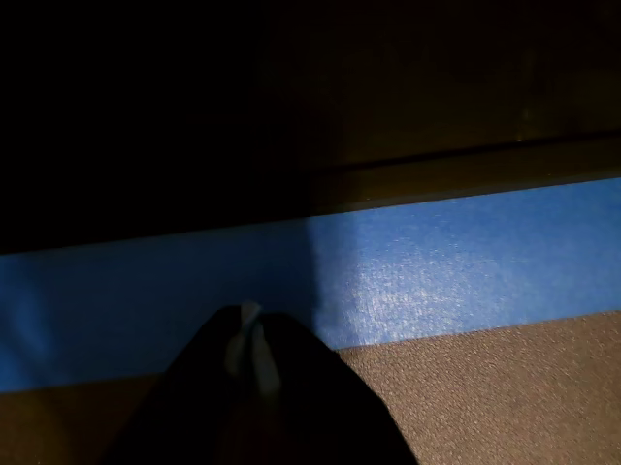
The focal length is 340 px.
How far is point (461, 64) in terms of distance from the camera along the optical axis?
102 millimetres

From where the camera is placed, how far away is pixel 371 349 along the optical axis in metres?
0.117

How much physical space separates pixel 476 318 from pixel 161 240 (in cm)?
10.9

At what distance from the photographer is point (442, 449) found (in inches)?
4.81

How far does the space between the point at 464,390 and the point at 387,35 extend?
0.388 feet

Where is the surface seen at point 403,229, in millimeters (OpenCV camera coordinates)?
(39, -8, 109)

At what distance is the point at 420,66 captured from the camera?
0.333 ft

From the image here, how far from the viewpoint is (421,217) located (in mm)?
108

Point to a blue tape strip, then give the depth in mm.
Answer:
(437, 270), 112 mm

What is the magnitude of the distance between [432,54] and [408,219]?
1.93 inches

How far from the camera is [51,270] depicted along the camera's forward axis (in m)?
0.112

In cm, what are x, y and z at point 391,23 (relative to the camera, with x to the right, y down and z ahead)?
(3.1, -6.7, 9.8)

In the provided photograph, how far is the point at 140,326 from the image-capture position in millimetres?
116

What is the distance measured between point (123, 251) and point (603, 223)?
0.157 m

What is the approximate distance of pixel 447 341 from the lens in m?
0.115
